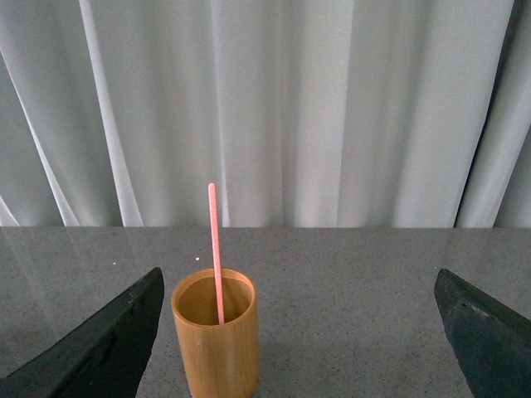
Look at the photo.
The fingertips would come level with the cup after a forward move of 4.5 inches.
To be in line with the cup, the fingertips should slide 1.9 inches to the left.
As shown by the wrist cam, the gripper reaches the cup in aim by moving down.
